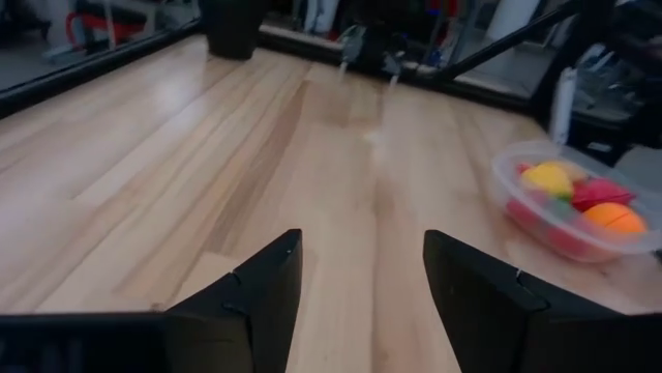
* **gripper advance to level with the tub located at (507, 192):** 27 cm
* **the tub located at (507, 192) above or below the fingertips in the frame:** above
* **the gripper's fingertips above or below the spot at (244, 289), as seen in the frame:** above
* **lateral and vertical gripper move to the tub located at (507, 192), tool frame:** 19 cm right, 8 cm down
